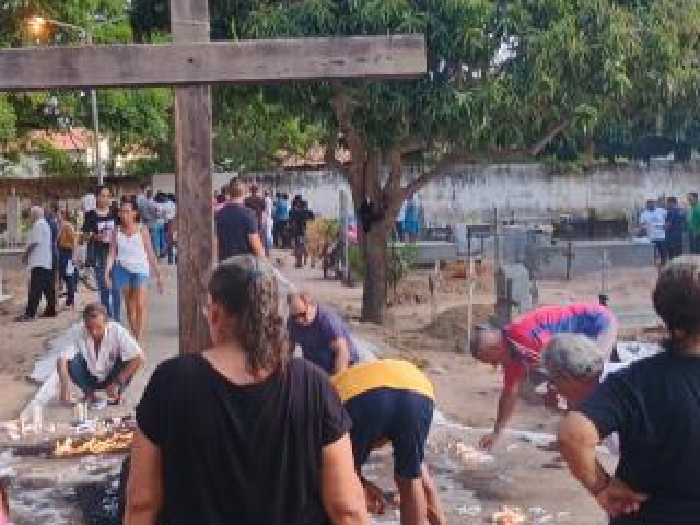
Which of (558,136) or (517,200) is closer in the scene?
(558,136)

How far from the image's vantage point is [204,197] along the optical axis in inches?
225

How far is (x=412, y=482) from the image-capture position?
5.17m

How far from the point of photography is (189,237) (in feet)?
18.7

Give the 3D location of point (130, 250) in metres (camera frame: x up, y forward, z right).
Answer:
(0.12, 11.60, -2.24)

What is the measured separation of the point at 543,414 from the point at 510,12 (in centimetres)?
506

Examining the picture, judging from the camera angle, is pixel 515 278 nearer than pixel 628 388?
No

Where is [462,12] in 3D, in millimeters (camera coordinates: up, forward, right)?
(2697, 12426, 1209)

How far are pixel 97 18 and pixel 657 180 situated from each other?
61.7 feet

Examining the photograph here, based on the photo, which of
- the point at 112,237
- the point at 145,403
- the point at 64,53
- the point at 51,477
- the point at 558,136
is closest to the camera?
the point at 145,403

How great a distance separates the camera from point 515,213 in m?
33.2

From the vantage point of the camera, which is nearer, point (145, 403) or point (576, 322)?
point (145, 403)

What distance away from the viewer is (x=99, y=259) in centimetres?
1308

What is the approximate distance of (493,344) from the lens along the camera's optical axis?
241 inches

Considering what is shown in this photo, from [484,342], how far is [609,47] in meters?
7.61

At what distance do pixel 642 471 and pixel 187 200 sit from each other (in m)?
3.11

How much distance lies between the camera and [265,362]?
2.88m

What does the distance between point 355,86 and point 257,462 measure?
1061cm

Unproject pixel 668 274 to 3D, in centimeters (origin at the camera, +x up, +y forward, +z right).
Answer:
(-3, 321, 87)

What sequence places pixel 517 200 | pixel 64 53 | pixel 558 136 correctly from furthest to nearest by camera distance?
pixel 517 200
pixel 558 136
pixel 64 53

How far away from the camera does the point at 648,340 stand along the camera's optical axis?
1468cm

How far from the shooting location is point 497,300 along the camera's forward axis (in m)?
16.3

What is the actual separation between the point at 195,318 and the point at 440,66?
7.84m
